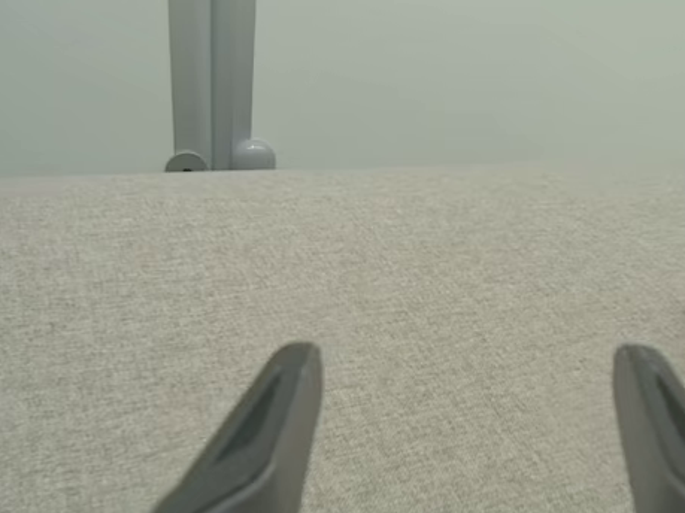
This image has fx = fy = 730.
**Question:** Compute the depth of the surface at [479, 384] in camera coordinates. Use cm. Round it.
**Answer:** 22 cm

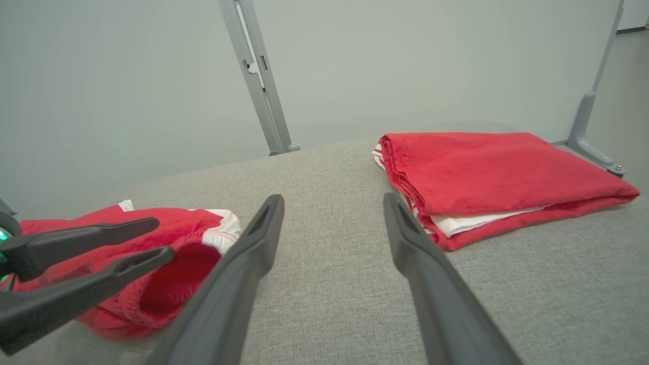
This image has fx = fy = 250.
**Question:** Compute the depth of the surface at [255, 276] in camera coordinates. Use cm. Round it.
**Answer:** 8 cm

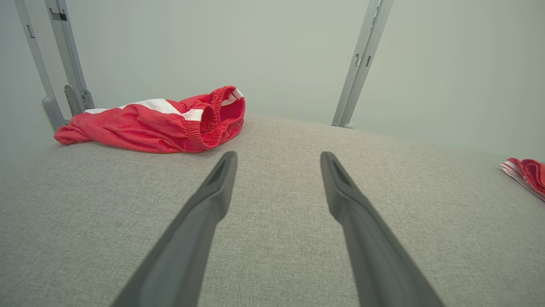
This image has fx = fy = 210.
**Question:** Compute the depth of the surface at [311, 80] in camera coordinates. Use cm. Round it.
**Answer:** 74 cm

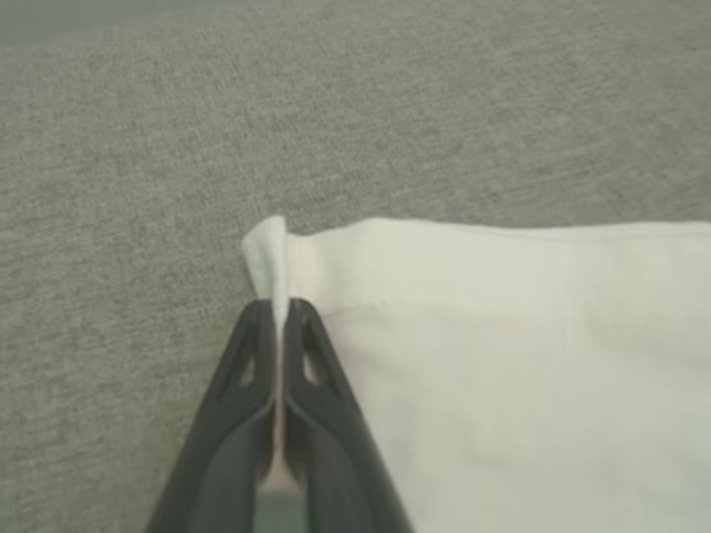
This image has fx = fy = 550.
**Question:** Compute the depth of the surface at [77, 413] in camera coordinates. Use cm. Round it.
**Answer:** 9 cm

